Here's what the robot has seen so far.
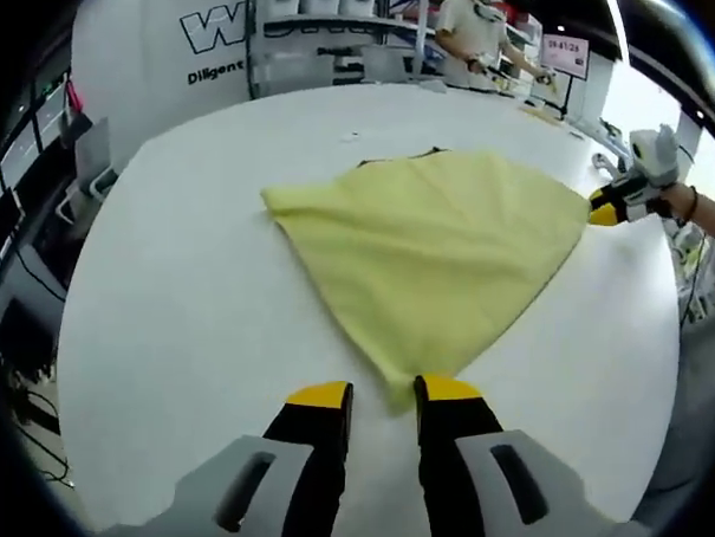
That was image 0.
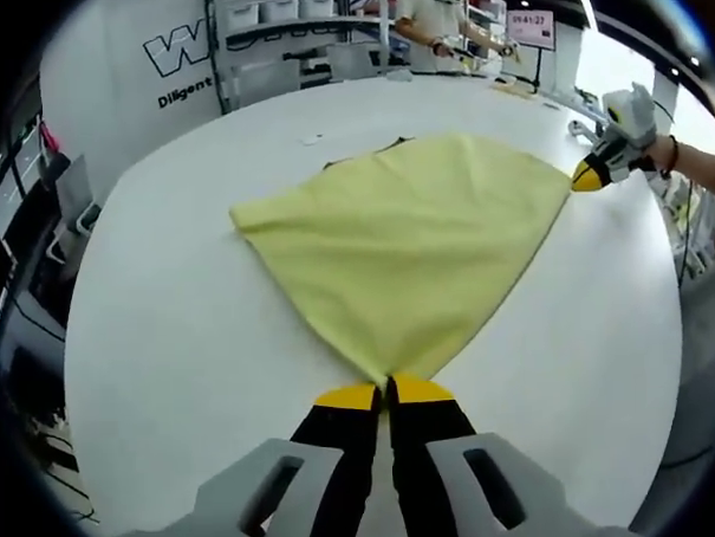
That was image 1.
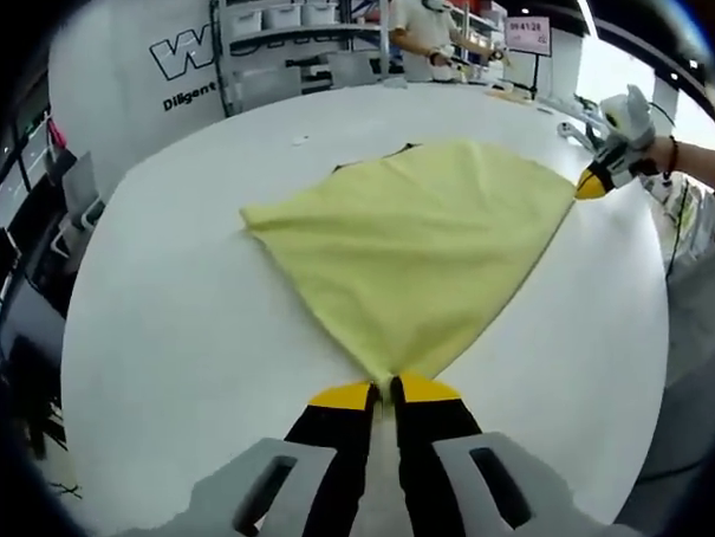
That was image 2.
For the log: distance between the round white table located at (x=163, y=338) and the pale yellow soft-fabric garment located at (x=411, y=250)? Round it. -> 20 centimetres
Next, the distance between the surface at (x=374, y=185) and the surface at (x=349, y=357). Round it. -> 17 centimetres
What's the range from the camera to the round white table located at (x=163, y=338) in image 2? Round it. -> 15 centimetres
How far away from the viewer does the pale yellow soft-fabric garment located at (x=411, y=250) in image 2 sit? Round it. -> 17 centimetres
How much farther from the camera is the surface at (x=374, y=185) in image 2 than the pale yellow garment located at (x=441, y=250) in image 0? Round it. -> 6 centimetres
